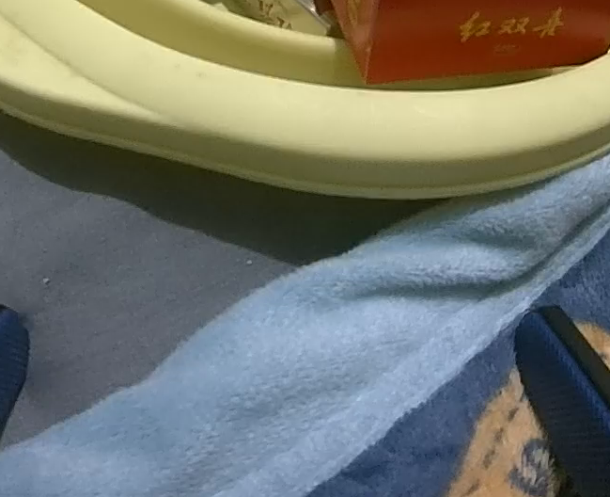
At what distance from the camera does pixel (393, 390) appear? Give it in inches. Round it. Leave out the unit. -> 4
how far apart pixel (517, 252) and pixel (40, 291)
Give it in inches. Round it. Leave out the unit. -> 4
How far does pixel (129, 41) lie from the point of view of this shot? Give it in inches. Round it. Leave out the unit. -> 4
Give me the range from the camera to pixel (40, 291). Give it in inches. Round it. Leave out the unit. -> 4
